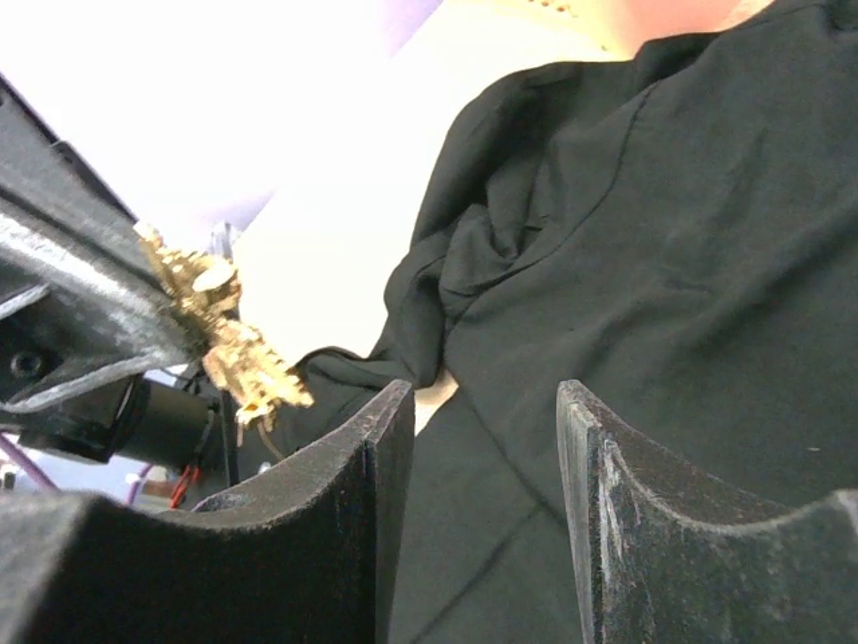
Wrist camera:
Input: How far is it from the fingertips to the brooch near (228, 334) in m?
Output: 0.066
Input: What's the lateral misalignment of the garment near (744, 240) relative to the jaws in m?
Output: 0.114 to the right
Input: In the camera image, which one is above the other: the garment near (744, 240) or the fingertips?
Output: The garment near (744, 240)
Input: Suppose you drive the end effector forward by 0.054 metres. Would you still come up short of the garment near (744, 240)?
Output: Yes
